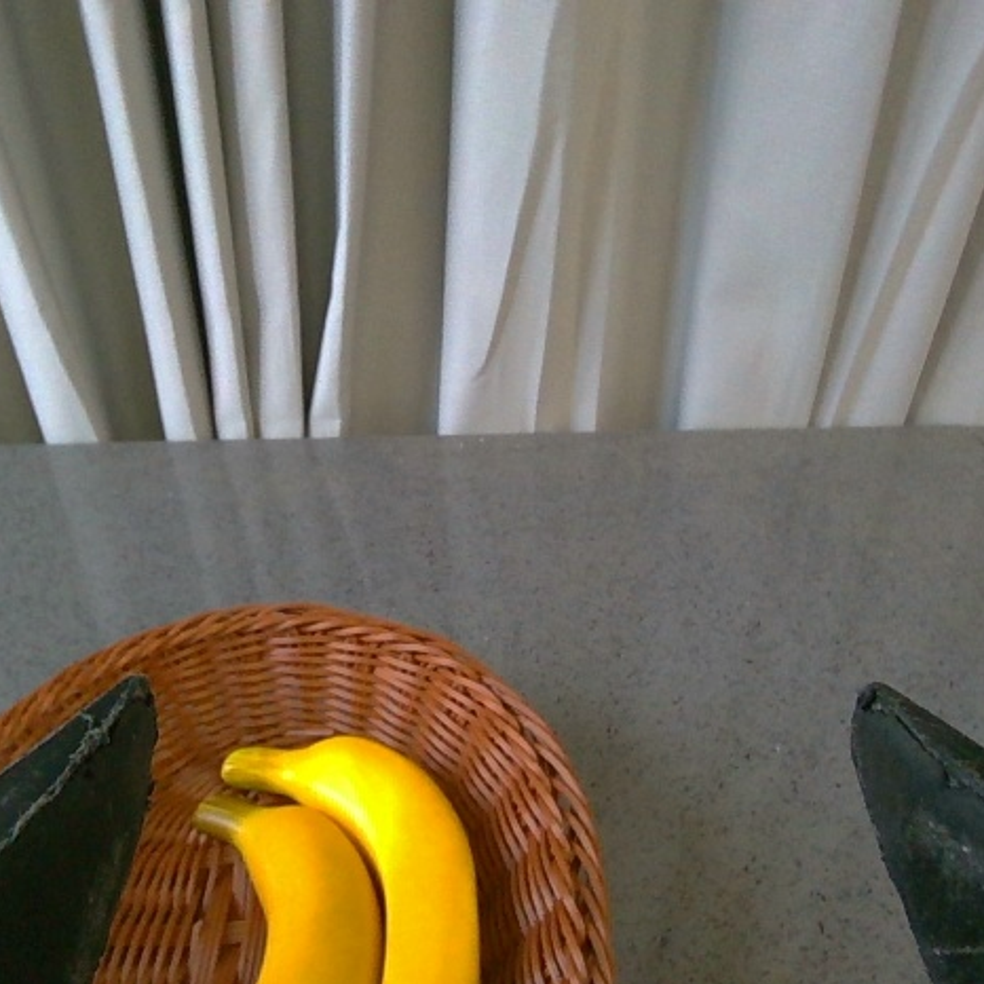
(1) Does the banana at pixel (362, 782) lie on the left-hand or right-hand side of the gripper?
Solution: Left
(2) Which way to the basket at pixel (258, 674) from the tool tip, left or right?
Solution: Left
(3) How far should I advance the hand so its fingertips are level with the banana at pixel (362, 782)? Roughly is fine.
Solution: Approximately 15 cm
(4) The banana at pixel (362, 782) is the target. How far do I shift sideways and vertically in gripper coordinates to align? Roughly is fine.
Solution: 4 cm left; 18 cm down
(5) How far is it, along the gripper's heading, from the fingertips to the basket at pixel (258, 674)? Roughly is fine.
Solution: Approximately 21 cm
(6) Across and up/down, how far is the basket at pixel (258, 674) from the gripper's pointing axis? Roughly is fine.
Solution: 9 cm left; 18 cm down
